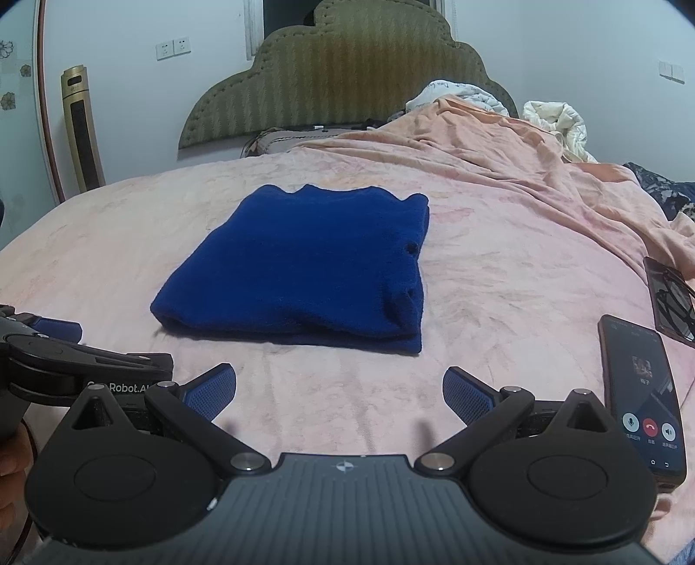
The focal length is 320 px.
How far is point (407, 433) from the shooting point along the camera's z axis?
0.164m

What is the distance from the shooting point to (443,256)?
0.314m

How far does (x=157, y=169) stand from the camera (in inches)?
52.87

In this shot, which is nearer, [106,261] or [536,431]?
[536,431]

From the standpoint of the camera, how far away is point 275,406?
181mm

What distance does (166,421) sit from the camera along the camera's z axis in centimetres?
6.5

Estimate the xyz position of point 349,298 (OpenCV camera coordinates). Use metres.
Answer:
(0.004, 0.005, 0.230)

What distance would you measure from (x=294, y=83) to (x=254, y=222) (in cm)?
138.4

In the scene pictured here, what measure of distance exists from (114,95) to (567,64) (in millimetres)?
2600

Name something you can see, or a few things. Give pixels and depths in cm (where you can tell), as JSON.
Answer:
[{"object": "rumpled orange blanket", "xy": [499, 147], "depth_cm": 63.4}, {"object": "phone", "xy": [638, 395]}, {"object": "green headboard", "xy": [339, 82], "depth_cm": 139.8}]

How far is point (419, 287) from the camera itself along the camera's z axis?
226mm

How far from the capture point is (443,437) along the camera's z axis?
160 millimetres

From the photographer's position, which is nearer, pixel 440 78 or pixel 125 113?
pixel 125 113

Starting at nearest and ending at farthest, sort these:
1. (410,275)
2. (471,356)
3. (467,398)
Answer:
(467,398)
(471,356)
(410,275)

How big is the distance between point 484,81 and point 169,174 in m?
1.936

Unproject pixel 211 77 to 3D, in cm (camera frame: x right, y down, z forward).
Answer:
(-62.7, -102.5, 120.6)

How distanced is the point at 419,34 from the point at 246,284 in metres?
1.865

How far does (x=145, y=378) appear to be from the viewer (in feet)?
0.485
